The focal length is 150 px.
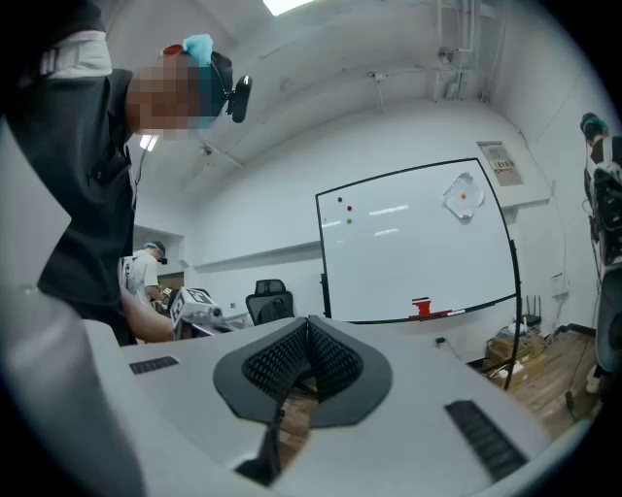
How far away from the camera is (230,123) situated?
1.509 meters

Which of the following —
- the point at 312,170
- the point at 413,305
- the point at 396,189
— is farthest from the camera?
the point at 312,170

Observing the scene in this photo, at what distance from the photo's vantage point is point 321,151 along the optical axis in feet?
5.445

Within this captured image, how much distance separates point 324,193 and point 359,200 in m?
0.266

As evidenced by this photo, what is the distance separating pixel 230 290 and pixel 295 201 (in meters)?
1.658

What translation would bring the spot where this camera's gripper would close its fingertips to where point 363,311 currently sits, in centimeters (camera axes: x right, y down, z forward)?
(32.0, 33.6, 69.8)

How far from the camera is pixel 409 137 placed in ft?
3.991

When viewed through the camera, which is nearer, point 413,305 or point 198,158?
point 413,305

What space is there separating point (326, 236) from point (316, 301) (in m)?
0.810

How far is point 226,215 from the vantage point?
2235 millimetres

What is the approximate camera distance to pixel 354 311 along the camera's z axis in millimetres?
830

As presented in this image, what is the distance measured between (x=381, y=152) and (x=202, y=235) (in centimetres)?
324.8

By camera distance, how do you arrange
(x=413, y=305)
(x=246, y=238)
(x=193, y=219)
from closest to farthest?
1. (x=413, y=305)
2. (x=246, y=238)
3. (x=193, y=219)

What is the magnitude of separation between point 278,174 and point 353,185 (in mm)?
1327

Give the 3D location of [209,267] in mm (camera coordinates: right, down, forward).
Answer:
(-1880, 399, 2386)

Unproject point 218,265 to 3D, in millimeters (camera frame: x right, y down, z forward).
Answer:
(-1599, 338, 2271)

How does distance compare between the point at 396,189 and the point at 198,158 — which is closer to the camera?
the point at 396,189

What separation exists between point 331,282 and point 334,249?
0.214 metres

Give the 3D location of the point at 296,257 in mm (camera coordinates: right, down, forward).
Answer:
(-163, 135, 1652)

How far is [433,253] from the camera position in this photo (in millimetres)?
680

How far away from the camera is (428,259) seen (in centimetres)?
69.2

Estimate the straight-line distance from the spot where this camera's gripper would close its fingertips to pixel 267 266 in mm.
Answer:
1800

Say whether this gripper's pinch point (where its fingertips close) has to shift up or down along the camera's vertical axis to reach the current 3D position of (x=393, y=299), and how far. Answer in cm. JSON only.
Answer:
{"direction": "down", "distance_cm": 25.2}

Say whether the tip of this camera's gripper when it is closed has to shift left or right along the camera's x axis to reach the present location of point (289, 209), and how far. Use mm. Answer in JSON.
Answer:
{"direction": "left", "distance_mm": 257}

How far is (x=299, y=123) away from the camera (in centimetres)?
168.6

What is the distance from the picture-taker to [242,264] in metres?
2.010

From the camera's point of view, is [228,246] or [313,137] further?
[228,246]
